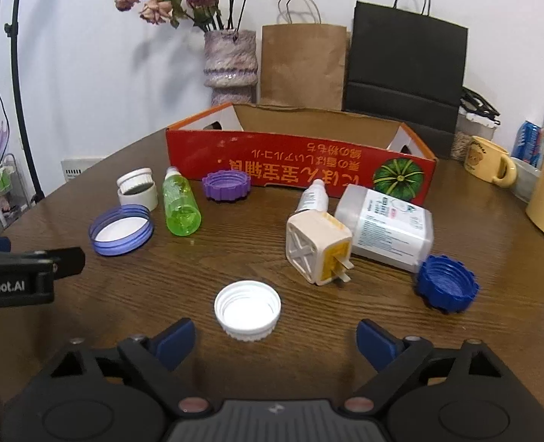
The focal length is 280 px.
need distance the surface at (247, 383) to the surface at (273, 22)
[metres] A rough figure will do. Tell me briefly. -> It comes to 0.76 metres.
need distance the surface at (317, 395) to the surface at (314, 205)
[metres] A rough figure will do. Tell me briefly. -> It comes to 0.16 metres.
need distance the surface at (43, 261) to the surface at (459, 94)
[metres] A rough figure will do. Tell me briefly. -> It comes to 0.69 metres.
Estimate depth: the surface at (273, 22). [metres] A rough figure will do. Tell me briefly. -> 0.60 metres or so.
I'd like the distance from the camera to the surface at (247, 383). [metres] A rough figure will do. Tell me briefly. -> Roughly 0.14 metres.
